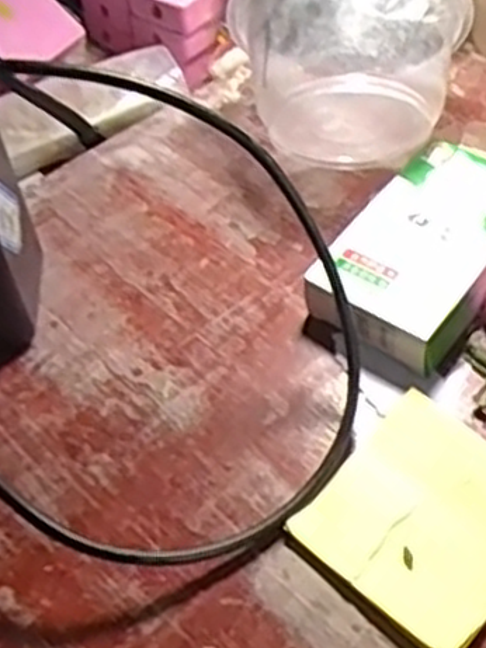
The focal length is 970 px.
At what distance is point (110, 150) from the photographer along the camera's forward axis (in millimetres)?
485

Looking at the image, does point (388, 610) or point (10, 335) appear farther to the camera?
point (10, 335)

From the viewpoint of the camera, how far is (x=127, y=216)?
0.459m

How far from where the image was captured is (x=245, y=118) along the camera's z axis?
19.65 inches

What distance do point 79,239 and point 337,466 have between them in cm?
16.7

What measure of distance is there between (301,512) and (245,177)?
180 mm

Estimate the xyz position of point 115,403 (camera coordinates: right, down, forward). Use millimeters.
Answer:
(-51, 31, 401)

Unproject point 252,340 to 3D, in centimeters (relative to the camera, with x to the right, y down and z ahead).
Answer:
(0.4, 0.6, 41.3)

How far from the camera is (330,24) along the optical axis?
0.396 metres

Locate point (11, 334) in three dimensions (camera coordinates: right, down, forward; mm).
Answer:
(-95, 4, 413)

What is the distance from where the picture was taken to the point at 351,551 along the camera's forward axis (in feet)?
1.146

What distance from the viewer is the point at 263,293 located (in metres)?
0.427

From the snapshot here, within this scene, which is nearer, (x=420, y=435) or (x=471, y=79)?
(x=420, y=435)

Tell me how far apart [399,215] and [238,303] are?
3.15 inches

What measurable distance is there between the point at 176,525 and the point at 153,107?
0.231m

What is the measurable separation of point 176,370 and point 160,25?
0.216 metres

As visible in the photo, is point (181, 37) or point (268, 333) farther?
point (181, 37)

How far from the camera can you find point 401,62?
1.322ft

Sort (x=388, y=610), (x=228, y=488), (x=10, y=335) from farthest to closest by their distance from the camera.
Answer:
1. (x=10, y=335)
2. (x=228, y=488)
3. (x=388, y=610)

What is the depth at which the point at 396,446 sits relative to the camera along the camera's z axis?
1.225ft

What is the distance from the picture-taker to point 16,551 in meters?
0.368

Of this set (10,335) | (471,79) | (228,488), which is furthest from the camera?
(471,79)

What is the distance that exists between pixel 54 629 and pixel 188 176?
21.8cm
